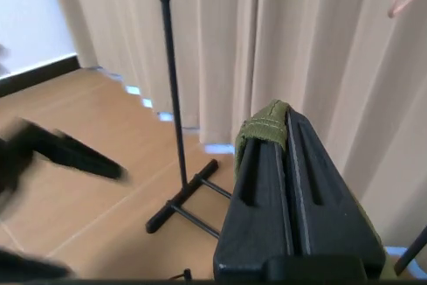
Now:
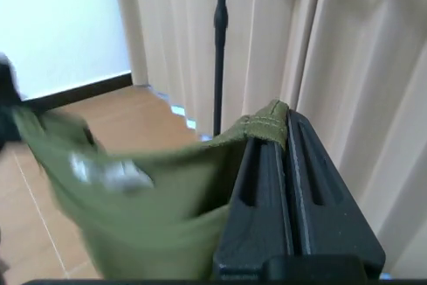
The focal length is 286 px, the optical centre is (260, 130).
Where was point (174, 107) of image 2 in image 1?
[128, 87]
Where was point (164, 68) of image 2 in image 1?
[113, 44]
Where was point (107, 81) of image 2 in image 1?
[52, 67]
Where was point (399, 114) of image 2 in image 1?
[352, 63]
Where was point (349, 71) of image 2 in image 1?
[302, 25]
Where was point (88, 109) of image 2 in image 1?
[35, 97]
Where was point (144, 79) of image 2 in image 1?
[93, 61]
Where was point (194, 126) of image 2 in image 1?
[150, 104]
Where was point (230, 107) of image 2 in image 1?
[189, 78]
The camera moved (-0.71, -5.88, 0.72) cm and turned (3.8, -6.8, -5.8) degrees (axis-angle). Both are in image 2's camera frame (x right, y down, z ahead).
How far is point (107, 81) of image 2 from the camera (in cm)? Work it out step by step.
Same point in image 1: (52, 67)
Lens distortion: small
Without the rotation = (52, 67) rotated by (-3.8, 6.8, 5.8) degrees = (108, 73)
Disparity in y = 73 − 81 = -8 px, too small to triangulate
Depth ≈ 182.7 cm
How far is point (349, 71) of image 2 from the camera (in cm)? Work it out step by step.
Same point in image 1: (302, 25)
Lens distortion: small
Without the rotation = (302, 25) rotated by (-3.8, 6.8, 5.8) degrees = (346, 50)
Disparity in y = 50 − 71 = -21 px
Pixels from centre = 50 − 130 = -80 px
Depth = (focal length × move down − pixels from centre × move ahead) ÷ disparity = (286 × (-5.88) − (-80) × 0.72) ÷ (-21) = (-1681.68 − (-57.6)) ÷ (-21) = -1624.08 ÷ (-21) = 77.3 cm
